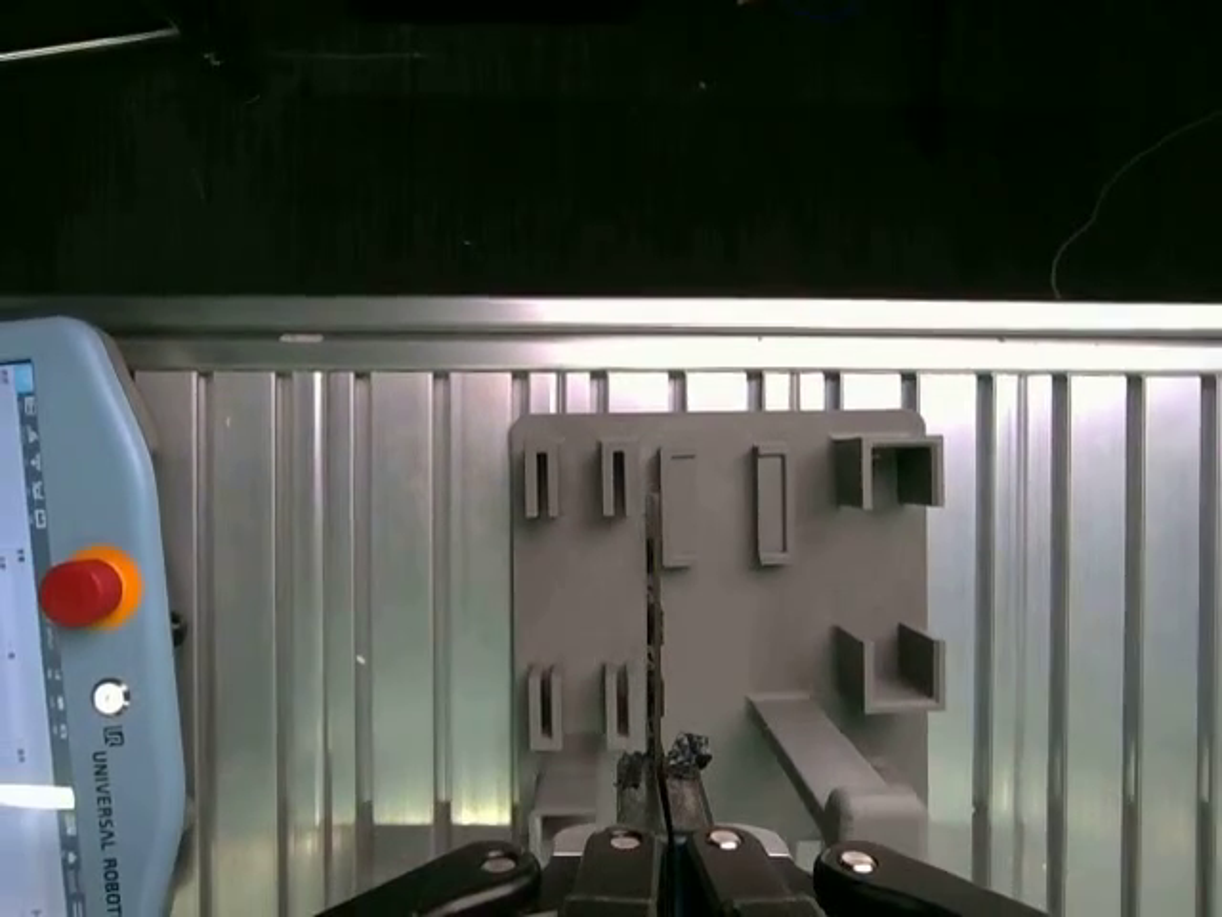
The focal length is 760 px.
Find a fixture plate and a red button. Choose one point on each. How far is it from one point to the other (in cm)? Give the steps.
Fixture plate: pixel (726, 633), depth ≈ 37.7 cm
Red button: pixel (86, 591), depth ≈ 31.6 cm
Offset across the image ≈ 28.0 cm
Depth offset = 37.7 - 31.6 = 6.1 cm
Straight-line distance = √(offset across the image² + depth offset²) = √(28.0² + 6.1²) = 28.7 cm
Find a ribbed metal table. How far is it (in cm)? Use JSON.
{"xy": [1089, 633], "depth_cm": 38.8}
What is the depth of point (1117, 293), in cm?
117.5
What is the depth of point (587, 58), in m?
1.148
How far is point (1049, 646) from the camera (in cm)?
38.8
